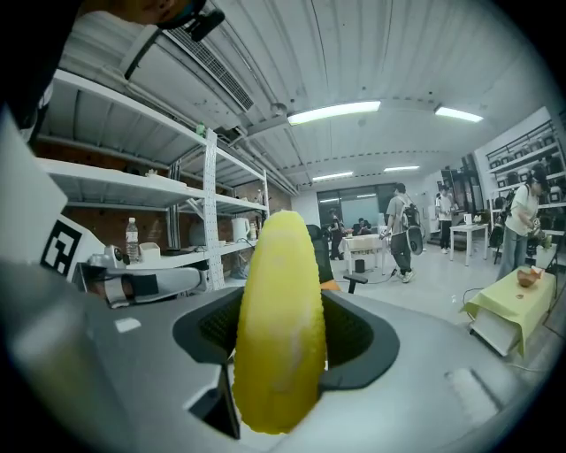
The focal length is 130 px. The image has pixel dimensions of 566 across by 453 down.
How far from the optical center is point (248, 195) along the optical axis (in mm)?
2526

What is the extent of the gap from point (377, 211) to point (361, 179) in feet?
4.03

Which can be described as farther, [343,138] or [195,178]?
[343,138]

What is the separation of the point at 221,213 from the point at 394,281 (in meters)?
2.93

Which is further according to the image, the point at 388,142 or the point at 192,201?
the point at 388,142

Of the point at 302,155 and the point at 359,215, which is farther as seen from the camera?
the point at 359,215

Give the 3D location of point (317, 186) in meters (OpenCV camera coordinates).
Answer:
(1.193, -1.398, 4.692)

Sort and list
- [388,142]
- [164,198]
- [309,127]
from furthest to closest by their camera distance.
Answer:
[388,142], [309,127], [164,198]

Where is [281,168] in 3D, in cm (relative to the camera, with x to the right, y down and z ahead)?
(-10.5, -161.6, 367.5)

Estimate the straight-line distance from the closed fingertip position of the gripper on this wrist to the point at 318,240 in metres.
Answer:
1.23

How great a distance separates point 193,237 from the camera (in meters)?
1.17

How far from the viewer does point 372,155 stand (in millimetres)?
2942

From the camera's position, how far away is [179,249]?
0.71m

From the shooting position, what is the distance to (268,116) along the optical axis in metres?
1.73

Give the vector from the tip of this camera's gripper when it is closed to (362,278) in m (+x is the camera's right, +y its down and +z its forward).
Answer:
(0.639, 0.391, 0.858)

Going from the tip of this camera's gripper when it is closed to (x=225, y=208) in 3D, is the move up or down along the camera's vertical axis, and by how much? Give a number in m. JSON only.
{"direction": "up", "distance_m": 0.242}

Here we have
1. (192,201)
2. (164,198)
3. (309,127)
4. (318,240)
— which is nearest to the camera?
(164,198)

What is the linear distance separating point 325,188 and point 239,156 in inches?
132.26

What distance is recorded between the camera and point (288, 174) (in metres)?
3.70

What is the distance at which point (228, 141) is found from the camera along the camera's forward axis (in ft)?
5.87

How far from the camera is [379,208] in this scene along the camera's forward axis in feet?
13.04

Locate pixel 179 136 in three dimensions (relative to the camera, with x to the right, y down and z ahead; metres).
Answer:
(-0.741, -0.618, 0.688)

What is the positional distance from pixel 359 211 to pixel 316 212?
4.967 ft

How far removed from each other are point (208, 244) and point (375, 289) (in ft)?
7.49

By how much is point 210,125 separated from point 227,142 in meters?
0.46

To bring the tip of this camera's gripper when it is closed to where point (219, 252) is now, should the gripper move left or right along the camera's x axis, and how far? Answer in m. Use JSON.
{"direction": "left", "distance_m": 0.468}

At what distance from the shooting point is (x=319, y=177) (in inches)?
144.70
